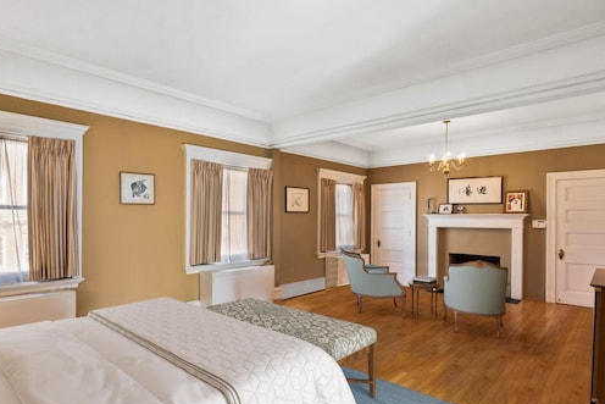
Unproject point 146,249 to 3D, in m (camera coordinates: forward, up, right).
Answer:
(3.92, -0.58, -1.88)

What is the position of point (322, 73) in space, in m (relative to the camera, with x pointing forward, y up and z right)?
(3.61, 1.30, 0.19)

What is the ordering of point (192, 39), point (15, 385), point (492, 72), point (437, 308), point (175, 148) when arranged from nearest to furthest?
point (15, 385)
point (192, 39)
point (492, 72)
point (175, 148)
point (437, 308)

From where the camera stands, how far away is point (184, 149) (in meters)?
4.33

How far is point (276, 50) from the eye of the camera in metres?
3.08

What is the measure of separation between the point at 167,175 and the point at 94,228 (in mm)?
1077

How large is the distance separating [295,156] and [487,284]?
3528 millimetres

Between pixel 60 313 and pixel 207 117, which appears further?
pixel 207 117

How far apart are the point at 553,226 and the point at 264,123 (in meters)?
4.86

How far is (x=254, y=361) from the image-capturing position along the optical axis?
1.65 m

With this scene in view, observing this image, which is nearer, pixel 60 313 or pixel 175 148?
pixel 60 313

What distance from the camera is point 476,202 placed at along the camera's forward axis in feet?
21.4

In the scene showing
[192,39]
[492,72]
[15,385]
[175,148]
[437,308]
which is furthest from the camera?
[437,308]

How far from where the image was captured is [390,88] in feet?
13.0

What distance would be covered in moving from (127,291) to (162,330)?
2.02 metres

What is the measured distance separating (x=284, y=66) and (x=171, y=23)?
115 centimetres

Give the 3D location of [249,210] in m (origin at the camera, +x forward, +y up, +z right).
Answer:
(5.19, -0.14, -0.83)

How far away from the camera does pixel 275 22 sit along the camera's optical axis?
2642 millimetres

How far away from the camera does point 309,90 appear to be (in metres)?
4.07

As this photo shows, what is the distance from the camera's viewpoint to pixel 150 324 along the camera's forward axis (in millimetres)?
2162

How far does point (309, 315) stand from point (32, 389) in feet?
6.48

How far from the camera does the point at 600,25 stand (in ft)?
9.22

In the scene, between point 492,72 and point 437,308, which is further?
point 437,308
